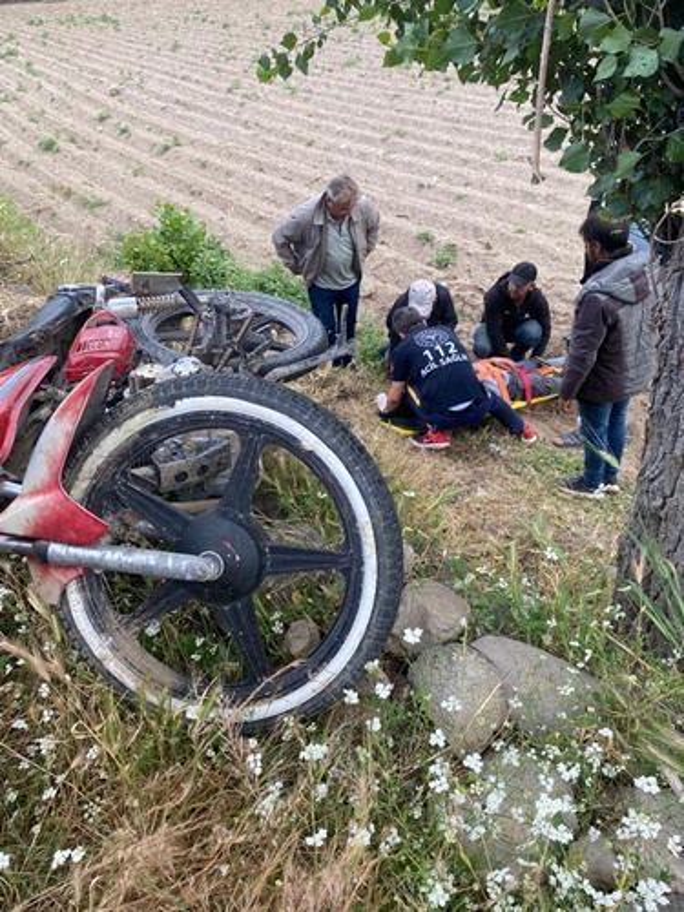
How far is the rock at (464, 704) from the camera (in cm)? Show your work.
Edge pixels: (426, 650), (486, 748)
Real span ≈ 33.4 cm
Span in pixels = √((486 − 426)² + (748 − 650)²) = 115 px
Focal length ≈ 810 px
Depth = focal length × real span ÷ span in pixels = 810 × 33.4 ÷ 115 = 235.3 cm
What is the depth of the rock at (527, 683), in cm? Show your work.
Edge pixels: (471, 645), (592, 703)
Real span ≈ 39.1 cm
Span in pixels = √((592 − 471)² + (703 − 645)²) = 134 px
Depth = focal length × real span ÷ span in pixels = 810 × 39.1 ÷ 134 = 236.4 cm
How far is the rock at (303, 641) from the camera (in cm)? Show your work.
Edge pixels: (300, 618), (300, 658)
Real span ≈ 12.5 cm
Span in pixels = 658 − 618 = 40 px
Depth = focal length × real span ÷ span in pixels = 810 × 12.5 ÷ 40 = 253.1 cm
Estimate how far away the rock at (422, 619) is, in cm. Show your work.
Edge pixels: (432, 580), (408, 659)
Real span ≈ 26.2 cm
Span in pixels = √((432 − 408)² + (659 − 580)²) = 83 px
Depth = focal length × real span ÷ span in pixels = 810 × 26.2 ÷ 83 = 255.7 cm
